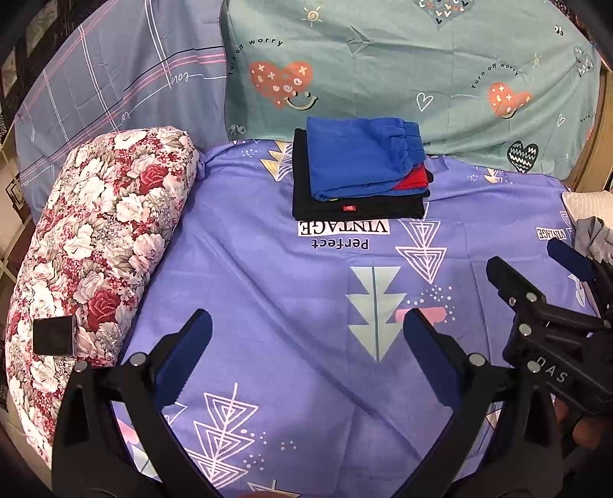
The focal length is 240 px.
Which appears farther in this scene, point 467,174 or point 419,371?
point 467,174

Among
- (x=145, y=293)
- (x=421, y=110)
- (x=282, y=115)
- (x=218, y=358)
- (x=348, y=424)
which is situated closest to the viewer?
(x=348, y=424)

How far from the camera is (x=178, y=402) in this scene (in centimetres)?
26.8

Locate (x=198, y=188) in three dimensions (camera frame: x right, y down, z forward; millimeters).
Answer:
(-269, -143, 538)

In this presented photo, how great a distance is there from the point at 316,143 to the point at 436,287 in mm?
337

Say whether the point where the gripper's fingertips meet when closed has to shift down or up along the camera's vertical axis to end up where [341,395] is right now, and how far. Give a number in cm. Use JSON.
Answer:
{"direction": "down", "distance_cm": 17.3}

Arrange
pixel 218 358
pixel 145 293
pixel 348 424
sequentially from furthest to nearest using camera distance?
pixel 145 293, pixel 218 358, pixel 348 424

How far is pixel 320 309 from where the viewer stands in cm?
35.8

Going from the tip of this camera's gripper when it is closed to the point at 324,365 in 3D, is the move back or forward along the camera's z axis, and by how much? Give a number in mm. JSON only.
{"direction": "forward", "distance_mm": 174}

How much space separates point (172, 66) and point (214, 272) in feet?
1.72

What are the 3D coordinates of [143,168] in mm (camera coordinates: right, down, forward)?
(-338, -160, 387)

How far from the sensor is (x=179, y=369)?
0.239 feet

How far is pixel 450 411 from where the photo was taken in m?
0.23

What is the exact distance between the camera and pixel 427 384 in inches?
10.36

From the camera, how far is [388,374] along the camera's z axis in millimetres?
286

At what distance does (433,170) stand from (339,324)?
41.4cm

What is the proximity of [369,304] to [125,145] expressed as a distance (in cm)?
60.7

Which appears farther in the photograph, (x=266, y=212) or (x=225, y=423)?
(x=266, y=212)

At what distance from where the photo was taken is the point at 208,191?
522 mm

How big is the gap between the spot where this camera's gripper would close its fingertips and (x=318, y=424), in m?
0.24

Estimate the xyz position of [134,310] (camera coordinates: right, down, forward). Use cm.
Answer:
(-32.0, 12.1, 34.4)

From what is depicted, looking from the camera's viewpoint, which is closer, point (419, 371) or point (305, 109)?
point (419, 371)

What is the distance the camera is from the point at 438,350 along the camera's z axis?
0.07 m

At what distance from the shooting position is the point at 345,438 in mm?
234

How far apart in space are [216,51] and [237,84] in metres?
0.14

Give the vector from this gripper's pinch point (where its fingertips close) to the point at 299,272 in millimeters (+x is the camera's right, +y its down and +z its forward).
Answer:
(-10, 10, 266)

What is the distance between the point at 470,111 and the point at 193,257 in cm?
72.2
